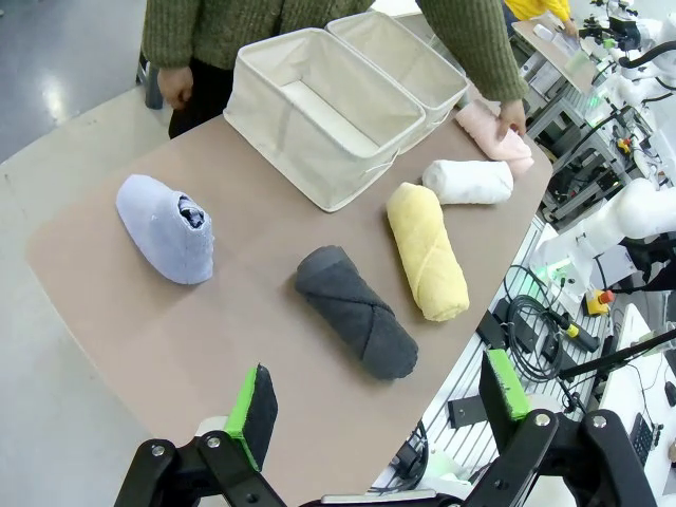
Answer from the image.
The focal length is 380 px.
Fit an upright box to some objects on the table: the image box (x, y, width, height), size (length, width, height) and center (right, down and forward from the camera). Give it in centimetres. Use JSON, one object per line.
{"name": "dark gray rolled towel", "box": [295, 246, 123, 133], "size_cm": [20.3, 7.0, 7.9], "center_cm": [1.9, 9.1, 52.2]}
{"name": "yellow rolled towel", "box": [387, 183, 82, 138], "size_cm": [22.6, 7.1, 7.8], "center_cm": [13.6, 0.3, 61.8]}

